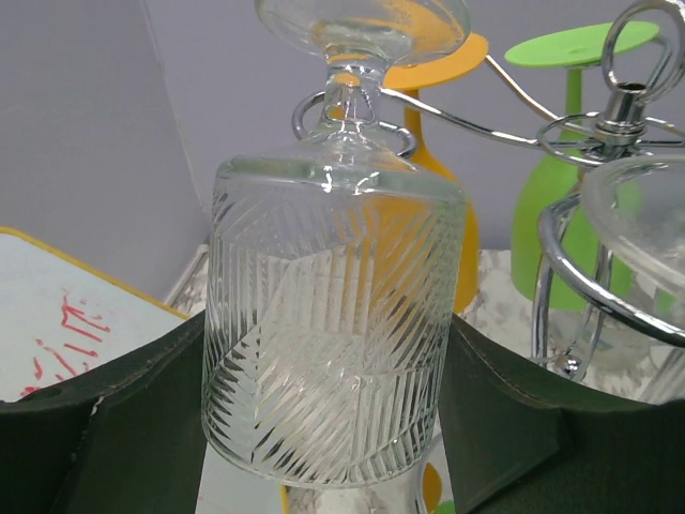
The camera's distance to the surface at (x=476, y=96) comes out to 0.57m.
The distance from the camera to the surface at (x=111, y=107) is 0.50m.
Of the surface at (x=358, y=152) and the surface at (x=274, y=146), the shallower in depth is the surface at (x=358, y=152).
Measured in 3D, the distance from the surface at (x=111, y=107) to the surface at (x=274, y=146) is 0.23m.
